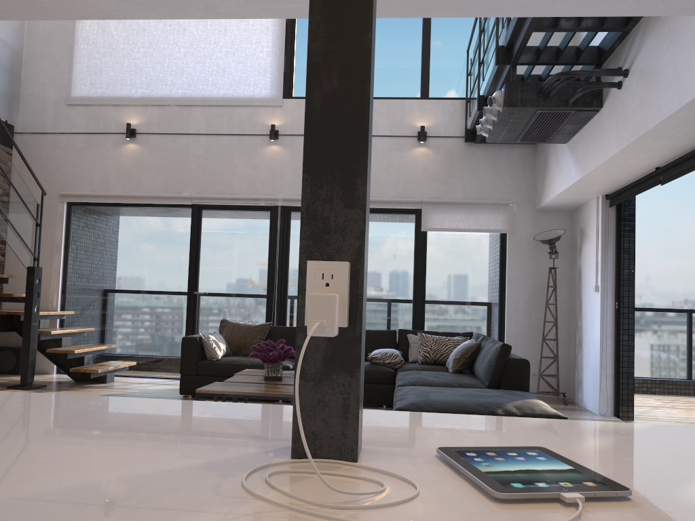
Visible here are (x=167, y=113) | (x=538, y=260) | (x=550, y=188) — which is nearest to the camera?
(x=550, y=188)

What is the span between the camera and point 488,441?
3.49 ft

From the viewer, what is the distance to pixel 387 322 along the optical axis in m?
6.83

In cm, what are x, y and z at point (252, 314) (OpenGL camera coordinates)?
(-110, -52, -697)

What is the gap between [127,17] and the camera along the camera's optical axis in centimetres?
277

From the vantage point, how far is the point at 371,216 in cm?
692

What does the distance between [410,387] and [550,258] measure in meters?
3.11

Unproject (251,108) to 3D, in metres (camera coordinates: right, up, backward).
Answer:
(-1.12, 1.88, -7.03)

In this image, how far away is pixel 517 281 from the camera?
6649 mm

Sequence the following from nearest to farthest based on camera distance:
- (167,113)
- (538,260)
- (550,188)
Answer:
(550,188), (538,260), (167,113)

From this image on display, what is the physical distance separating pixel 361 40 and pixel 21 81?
25.4ft

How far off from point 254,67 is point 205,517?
699cm

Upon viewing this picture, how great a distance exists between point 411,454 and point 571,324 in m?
6.06

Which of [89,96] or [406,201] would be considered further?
[89,96]

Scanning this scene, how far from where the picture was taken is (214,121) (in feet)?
23.2

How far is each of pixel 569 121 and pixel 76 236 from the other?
5.61 m

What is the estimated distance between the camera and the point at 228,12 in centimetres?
269

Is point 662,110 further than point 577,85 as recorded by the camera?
No

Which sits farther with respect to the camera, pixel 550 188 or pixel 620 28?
pixel 550 188

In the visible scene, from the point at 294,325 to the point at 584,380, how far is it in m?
3.14

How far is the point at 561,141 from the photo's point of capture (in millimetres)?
5372

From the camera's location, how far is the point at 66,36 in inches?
287

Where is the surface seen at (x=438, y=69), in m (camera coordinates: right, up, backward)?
(1.04, 2.31, -6.94)
